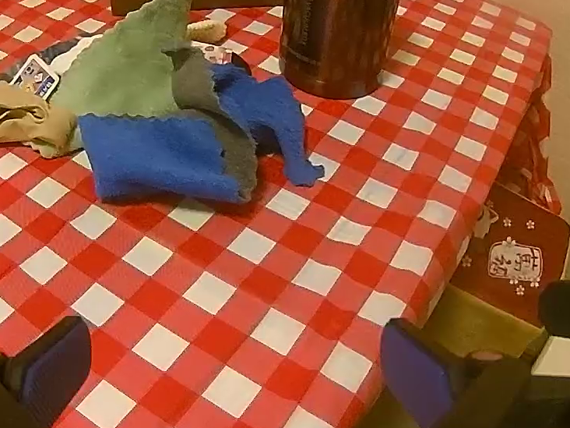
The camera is 0.319 meters above the work surface.
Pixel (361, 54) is 0.047 meters above the work surface.
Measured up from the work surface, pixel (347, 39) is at 0.062 meters.
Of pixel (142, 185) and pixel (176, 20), pixel (142, 185) is lower.
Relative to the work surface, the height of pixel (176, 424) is 0.000 meters.
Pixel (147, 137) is 0.033 meters above the work surface.
